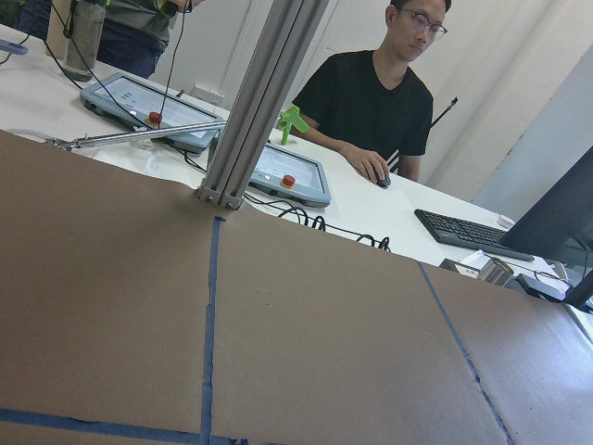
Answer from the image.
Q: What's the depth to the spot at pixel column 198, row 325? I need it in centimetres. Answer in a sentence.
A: The z-distance from the camera to the spot at pixel column 198, row 325 is 47.5cm.
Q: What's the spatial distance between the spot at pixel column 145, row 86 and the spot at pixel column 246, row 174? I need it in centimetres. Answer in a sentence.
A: The Euclidean distance from the spot at pixel column 145, row 86 to the spot at pixel column 246, row 174 measures 62.7cm.
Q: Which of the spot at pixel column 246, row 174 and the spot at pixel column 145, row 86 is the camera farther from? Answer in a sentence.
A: In this photo, of the spot at pixel column 246, row 174 and the spot at pixel column 145, row 86, the more distant one is the spot at pixel column 145, row 86.
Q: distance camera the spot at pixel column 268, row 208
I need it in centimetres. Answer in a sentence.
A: The distance from the camera to the spot at pixel column 268, row 208 comes out to 94.0cm.
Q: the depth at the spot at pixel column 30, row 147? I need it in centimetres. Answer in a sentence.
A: The distance from the camera to the spot at pixel column 30, row 147 is 59.2cm.
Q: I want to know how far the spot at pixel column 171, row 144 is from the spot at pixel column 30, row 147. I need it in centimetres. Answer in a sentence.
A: Measured in 3D, the distance from the spot at pixel column 171, row 144 to the spot at pixel column 30, row 147 is 39.8cm.
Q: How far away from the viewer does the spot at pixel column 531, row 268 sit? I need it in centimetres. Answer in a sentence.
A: From where the picture was taken, the spot at pixel column 531, row 268 is about 136.0cm away.
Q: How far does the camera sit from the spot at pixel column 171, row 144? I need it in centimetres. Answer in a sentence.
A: In camera coordinates, the spot at pixel column 171, row 144 has a depth of 97.3cm.
